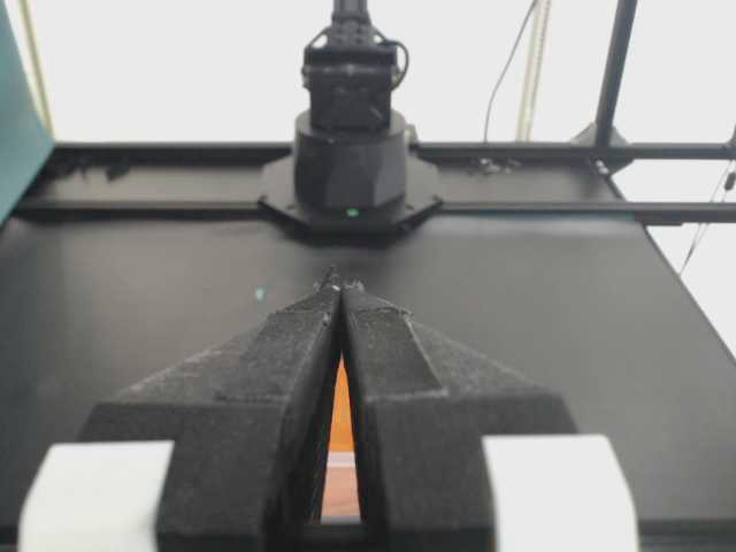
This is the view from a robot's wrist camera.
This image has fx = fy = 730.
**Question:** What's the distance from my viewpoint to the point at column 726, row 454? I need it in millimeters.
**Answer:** 374mm

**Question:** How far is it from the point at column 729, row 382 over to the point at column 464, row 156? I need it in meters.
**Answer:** 0.36m

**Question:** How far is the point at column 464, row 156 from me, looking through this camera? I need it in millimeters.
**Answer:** 723mm

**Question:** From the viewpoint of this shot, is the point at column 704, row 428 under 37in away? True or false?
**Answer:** true

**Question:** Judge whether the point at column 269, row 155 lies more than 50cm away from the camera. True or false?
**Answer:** true

